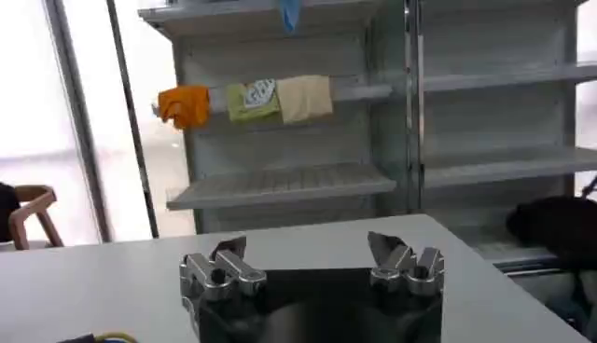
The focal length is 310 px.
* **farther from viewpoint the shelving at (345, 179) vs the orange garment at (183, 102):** shelving
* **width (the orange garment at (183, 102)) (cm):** 18
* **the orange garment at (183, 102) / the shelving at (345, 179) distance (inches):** 27
